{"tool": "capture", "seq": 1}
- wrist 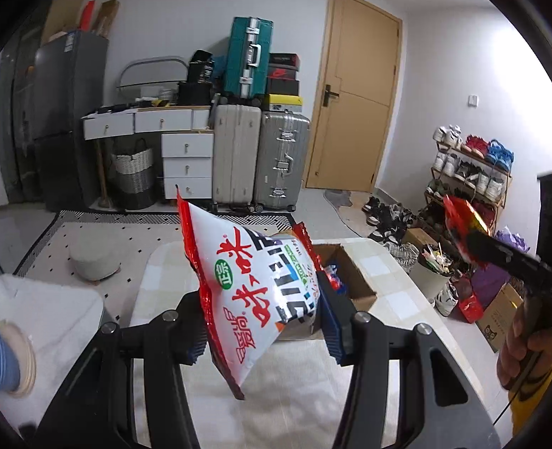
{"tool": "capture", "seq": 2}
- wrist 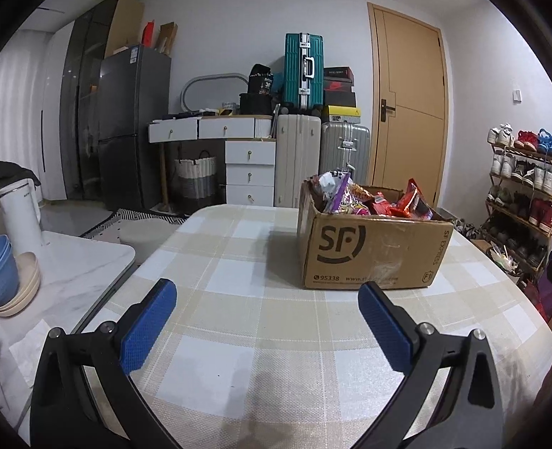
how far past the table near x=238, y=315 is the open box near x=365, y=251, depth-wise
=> 3.6 centimeters
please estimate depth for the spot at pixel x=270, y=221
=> 43.6 centimeters
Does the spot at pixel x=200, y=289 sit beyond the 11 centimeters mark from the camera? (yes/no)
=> yes
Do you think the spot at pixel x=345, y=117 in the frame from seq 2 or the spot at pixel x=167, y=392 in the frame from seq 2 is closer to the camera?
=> the spot at pixel x=167, y=392 in the frame from seq 2
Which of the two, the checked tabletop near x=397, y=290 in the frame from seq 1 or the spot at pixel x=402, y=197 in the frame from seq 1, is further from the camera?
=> the spot at pixel x=402, y=197 in the frame from seq 1
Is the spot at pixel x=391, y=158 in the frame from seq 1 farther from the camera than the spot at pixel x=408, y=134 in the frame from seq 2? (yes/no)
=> yes
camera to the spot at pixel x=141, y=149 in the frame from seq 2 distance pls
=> 143.7 centimeters
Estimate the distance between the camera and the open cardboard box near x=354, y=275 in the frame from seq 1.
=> 48.4 centimeters
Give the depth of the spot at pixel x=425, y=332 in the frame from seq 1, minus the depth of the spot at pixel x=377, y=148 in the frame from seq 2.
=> -175.2 centimeters
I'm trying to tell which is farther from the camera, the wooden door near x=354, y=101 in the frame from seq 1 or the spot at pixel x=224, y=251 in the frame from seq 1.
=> the wooden door near x=354, y=101 in the frame from seq 1
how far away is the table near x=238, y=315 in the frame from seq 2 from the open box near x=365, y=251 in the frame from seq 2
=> 16.1 centimeters
